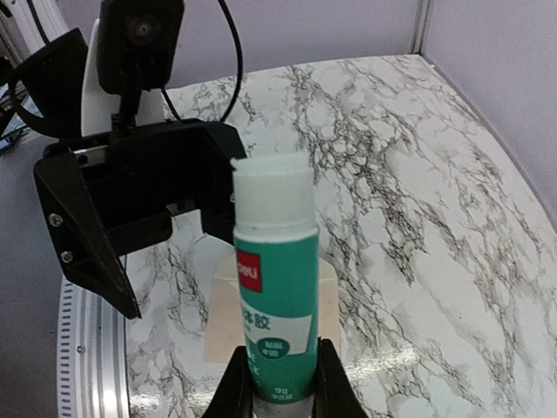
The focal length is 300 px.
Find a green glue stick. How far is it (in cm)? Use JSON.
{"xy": [275, 231], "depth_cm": 5.9}
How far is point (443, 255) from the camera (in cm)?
36.9
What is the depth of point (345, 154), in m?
0.484
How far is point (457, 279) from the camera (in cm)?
34.7
